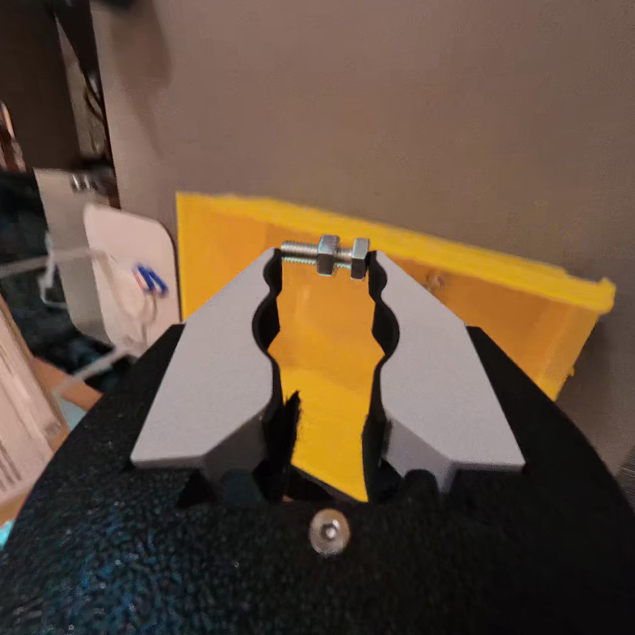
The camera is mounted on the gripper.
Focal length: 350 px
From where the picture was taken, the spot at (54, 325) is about 2.041 m away.
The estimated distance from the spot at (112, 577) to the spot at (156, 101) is 0.431 m.
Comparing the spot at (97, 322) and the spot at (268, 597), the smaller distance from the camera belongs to the spot at (268, 597).
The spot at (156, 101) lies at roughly 0.357 m from the camera.
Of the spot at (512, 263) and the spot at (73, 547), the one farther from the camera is the spot at (512, 263).
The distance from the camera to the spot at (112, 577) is 0.049 m.
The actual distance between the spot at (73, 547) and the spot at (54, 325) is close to 2.463 m.
